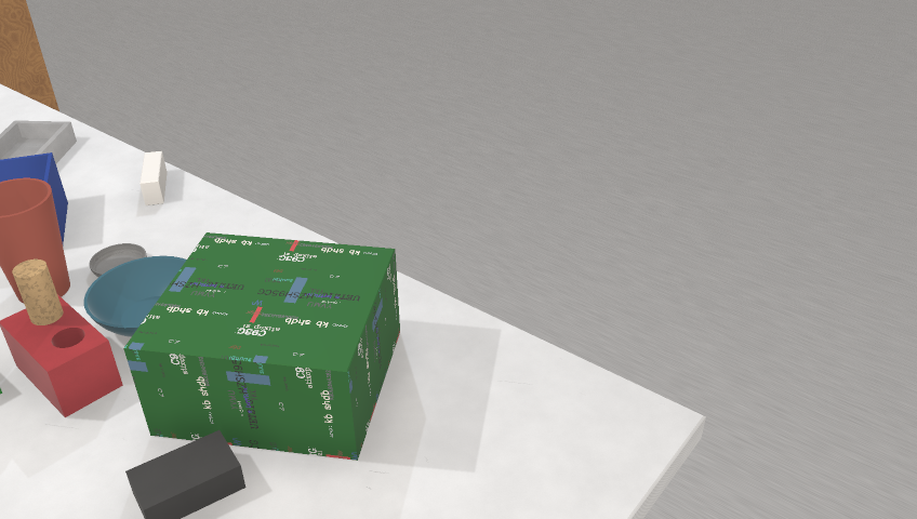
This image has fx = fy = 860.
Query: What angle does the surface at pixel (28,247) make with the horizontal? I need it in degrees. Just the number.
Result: 84
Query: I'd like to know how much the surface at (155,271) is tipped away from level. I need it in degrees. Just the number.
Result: 58
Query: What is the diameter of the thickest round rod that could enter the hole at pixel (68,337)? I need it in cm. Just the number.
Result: 2.7
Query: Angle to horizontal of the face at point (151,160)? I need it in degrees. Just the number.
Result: 0
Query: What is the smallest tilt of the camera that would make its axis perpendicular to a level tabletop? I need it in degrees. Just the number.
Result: 54
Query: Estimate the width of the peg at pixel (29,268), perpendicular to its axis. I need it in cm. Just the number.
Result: 2.7
